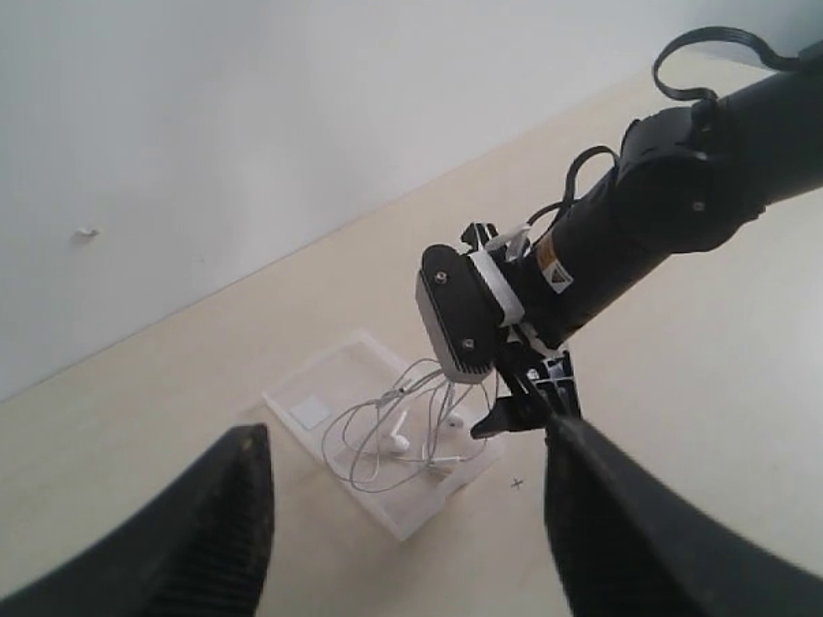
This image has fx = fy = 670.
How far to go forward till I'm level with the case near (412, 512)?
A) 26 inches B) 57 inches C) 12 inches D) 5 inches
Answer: C
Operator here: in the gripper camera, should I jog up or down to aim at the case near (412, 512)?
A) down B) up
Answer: A
